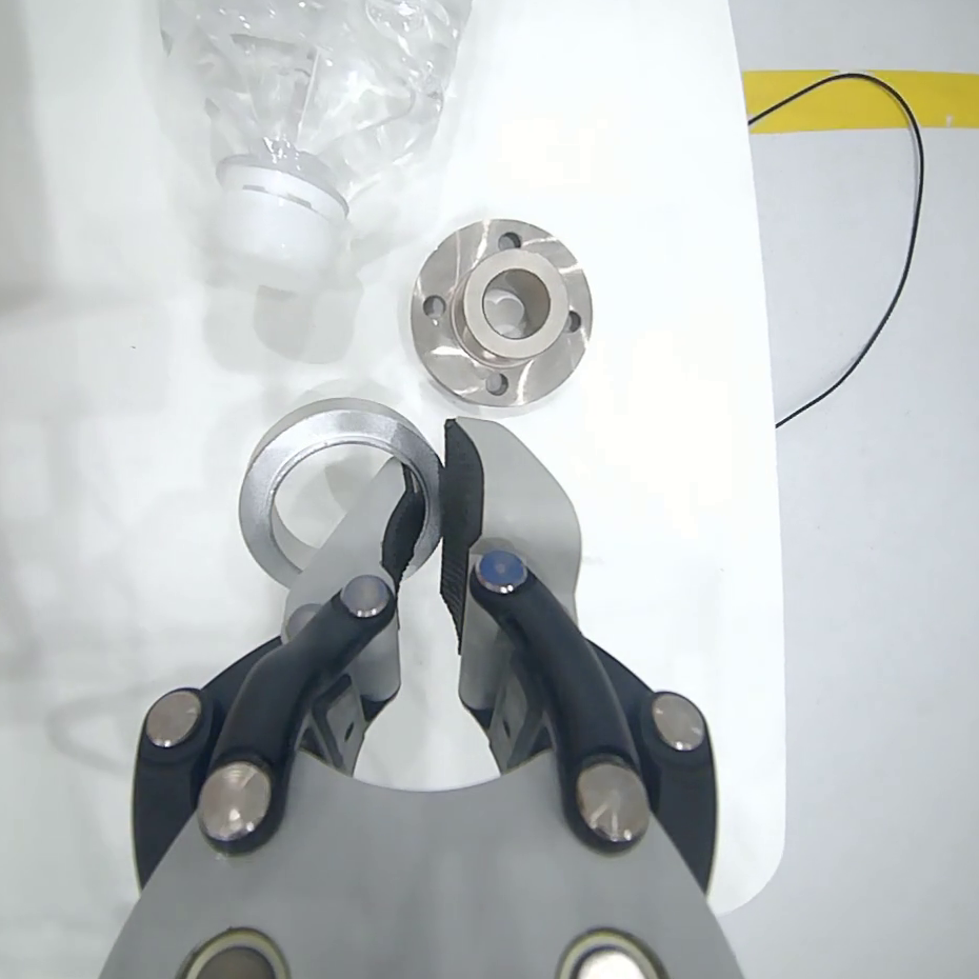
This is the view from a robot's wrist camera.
Question: Can you confirm whether the small metal flange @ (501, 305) is wider than 0.04 m? Return JSON.
Answer: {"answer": true}

Question: In the photo, is the small metal flange further right or further left than the crushed plastic bottle? Return JSON.
Answer: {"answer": "right"}

Question: If you start at the crushed plastic bottle and move toward the small metal flange in the picture, do you go down or up? Return JSON.
Answer: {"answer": "down"}

